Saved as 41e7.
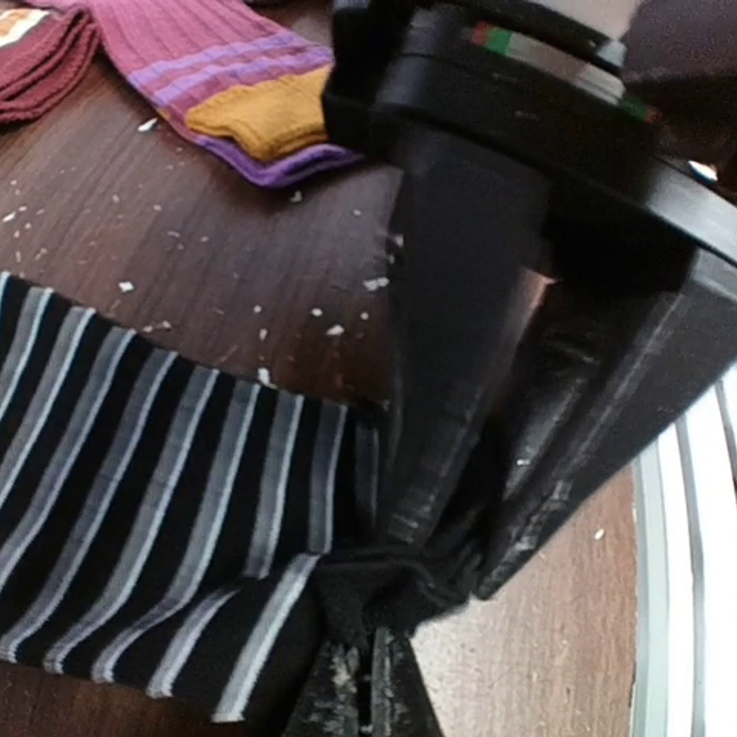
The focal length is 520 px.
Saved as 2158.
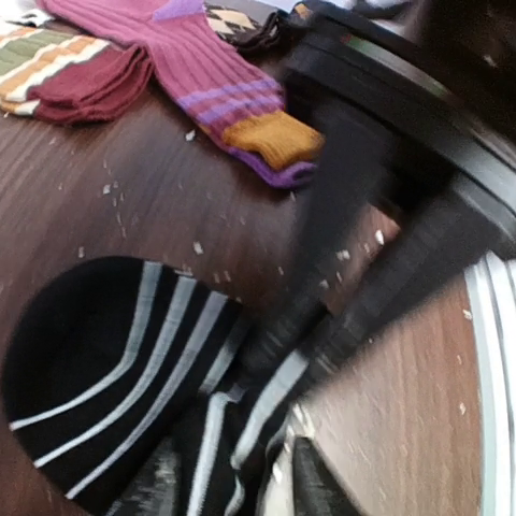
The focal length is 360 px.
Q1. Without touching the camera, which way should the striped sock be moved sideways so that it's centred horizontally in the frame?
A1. right

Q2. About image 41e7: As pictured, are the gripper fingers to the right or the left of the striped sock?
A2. right

